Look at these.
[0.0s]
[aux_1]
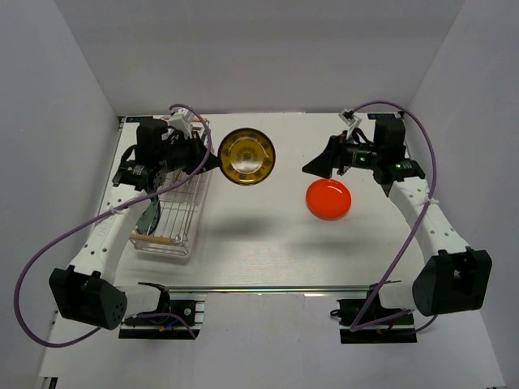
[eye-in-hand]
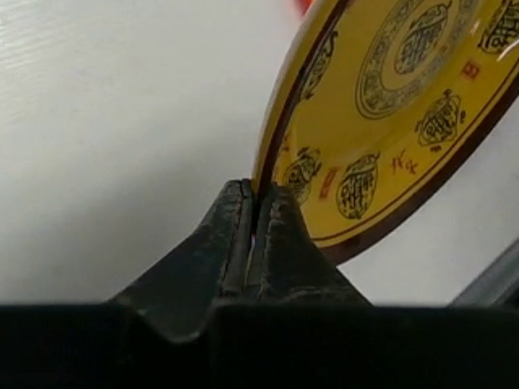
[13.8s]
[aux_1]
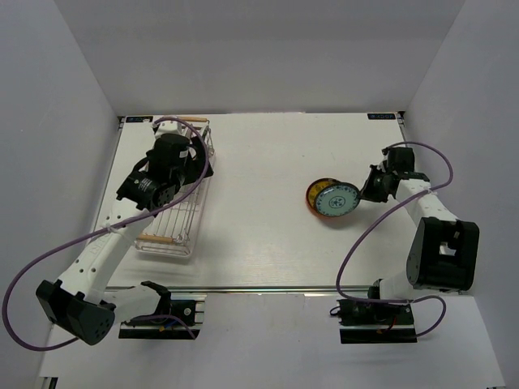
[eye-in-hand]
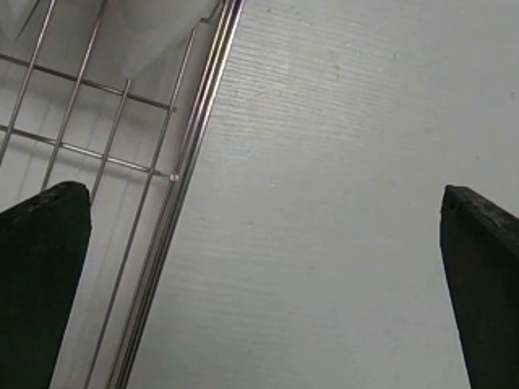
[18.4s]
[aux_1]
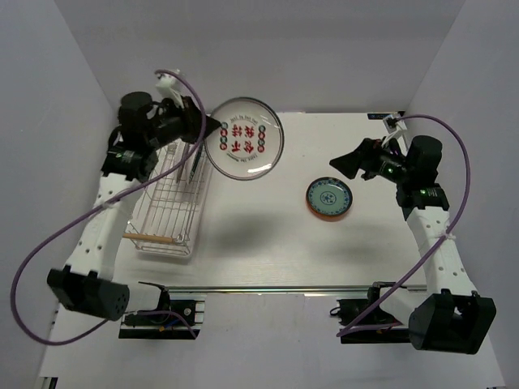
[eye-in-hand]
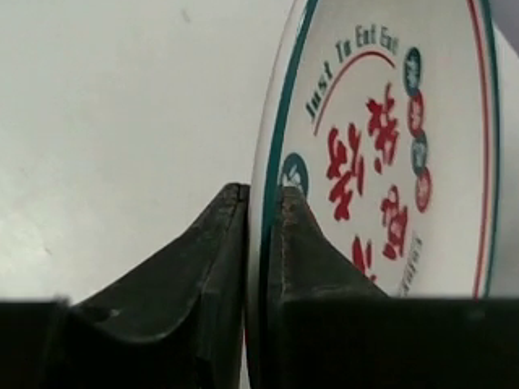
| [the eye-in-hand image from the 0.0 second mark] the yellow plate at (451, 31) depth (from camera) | 191 millimeters |
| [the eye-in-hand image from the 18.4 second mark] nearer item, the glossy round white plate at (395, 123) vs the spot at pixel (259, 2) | the glossy round white plate at (395, 123) |
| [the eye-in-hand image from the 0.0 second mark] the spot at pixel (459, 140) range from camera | 223 millimeters |
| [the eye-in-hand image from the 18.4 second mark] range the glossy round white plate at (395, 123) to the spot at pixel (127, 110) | 354 millimeters |
